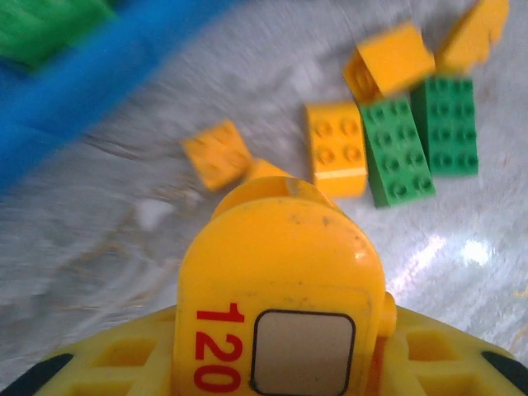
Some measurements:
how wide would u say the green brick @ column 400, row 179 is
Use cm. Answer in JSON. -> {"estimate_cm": 3}
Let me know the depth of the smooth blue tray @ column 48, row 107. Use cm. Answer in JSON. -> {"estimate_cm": 15}
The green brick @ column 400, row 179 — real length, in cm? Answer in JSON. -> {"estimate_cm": 6}
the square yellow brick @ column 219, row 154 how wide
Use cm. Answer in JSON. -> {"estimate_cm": 3}
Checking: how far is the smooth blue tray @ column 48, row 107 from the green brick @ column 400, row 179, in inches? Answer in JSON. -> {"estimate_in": 7}
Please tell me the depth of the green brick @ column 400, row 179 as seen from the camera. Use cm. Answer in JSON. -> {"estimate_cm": 19}
